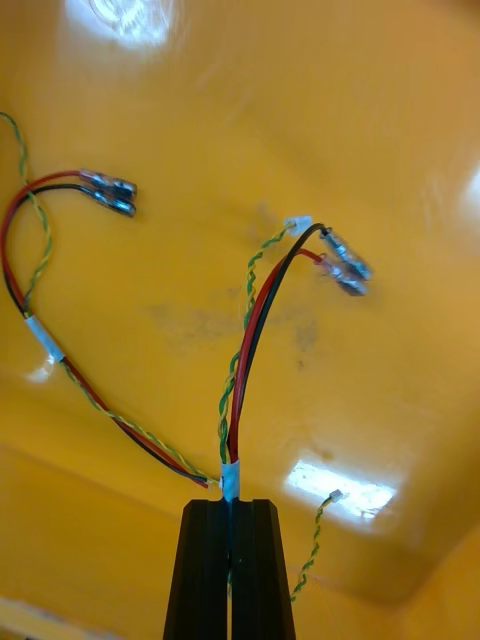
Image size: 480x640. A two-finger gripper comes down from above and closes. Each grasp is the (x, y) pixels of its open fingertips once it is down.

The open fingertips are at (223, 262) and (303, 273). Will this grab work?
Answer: No

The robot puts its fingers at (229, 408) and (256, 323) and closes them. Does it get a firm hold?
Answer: Yes

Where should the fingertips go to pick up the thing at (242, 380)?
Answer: [[222, 345], [271, 378]]

